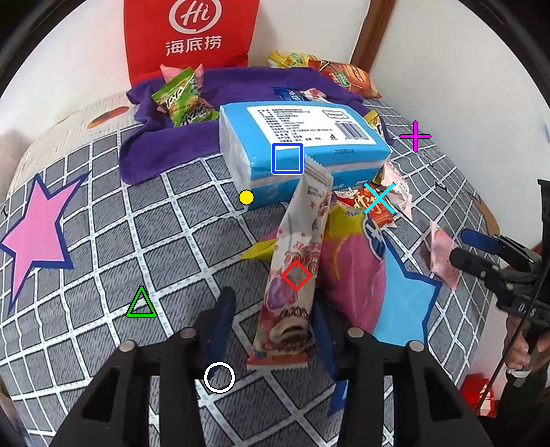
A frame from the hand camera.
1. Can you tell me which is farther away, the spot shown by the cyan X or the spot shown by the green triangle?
The spot shown by the cyan X.
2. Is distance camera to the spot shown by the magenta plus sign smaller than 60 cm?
Yes.
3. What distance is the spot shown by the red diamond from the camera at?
9.6 cm.
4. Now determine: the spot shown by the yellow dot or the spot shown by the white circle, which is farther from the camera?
The spot shown by the yellow dot.
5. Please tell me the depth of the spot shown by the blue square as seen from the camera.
14.0 cm.
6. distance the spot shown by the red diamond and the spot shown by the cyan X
14.0 cm.
